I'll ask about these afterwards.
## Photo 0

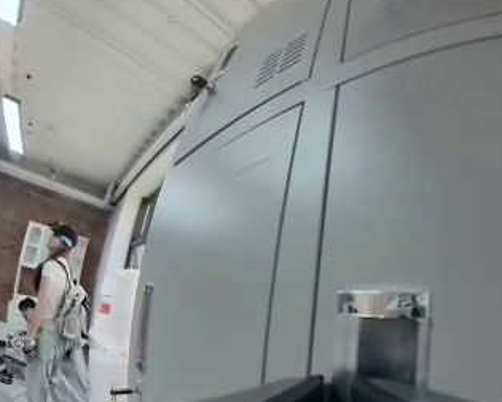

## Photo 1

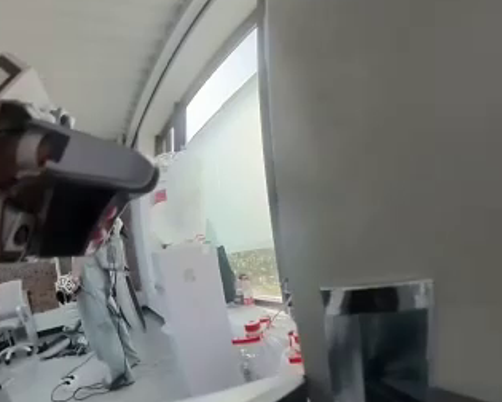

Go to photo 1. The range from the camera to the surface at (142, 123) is 3.34 m.
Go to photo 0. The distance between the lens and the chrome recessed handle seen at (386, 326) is 0.08 m.
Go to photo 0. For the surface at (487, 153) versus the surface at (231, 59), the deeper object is the surface at (231, 59).
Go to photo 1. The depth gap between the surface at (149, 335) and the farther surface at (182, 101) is 0.59 m.
